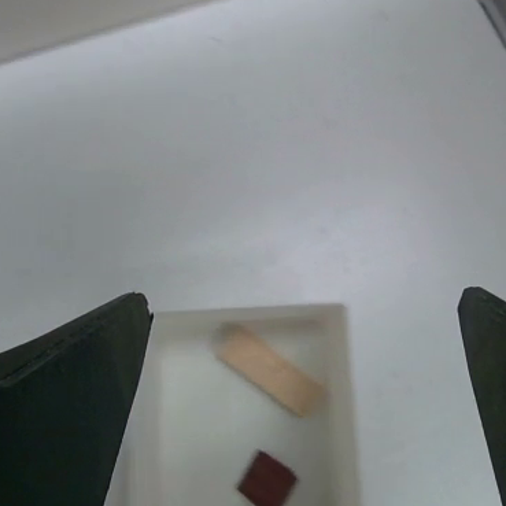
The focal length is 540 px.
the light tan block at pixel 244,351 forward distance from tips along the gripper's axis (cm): 10.8
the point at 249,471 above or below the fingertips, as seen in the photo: below
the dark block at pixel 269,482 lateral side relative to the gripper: left
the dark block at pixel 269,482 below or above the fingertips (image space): below
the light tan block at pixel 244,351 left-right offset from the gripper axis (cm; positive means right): -5.1
